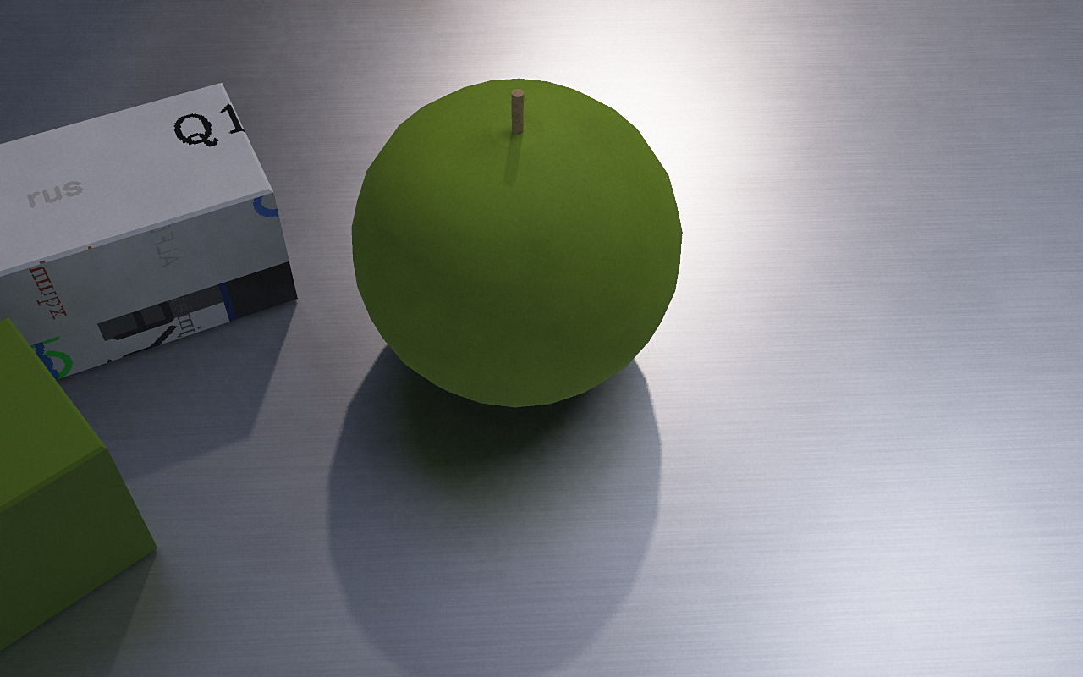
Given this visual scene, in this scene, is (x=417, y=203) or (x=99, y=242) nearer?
(x=417, y=203)

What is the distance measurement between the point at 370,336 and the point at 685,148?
0.364ft

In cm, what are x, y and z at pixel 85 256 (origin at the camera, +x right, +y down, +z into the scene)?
(-10.2, -1.8, 26.6)

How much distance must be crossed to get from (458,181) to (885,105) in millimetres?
173

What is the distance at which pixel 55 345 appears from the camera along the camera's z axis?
11.09 inches

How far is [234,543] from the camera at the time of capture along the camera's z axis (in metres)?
0.27

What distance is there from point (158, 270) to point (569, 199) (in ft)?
0.34

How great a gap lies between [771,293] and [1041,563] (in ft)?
0.31

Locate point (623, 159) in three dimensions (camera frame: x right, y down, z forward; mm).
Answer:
(17, -38, 250)

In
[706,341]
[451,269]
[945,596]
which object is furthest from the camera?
[706,341]

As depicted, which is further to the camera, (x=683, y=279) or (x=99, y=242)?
(x=683, y=279)

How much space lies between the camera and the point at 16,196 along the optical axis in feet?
0.90

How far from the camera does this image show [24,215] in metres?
0.27

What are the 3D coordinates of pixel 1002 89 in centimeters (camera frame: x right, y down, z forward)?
(14.2, -7.7, 36.4)

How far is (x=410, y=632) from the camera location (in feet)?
0.83

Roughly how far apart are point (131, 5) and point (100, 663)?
22.4 cm

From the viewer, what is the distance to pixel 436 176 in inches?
9.59

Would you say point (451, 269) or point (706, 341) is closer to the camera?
point (451, 269)

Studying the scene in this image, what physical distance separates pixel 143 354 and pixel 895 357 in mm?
189

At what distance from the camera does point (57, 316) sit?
0.902 ft

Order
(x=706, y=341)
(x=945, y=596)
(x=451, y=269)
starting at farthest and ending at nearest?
(x=706, y=341)
(x=945, y=596)
(x=451, y=269)

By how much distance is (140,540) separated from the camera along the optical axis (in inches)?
10.11

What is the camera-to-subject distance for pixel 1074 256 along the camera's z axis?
0.32 meters
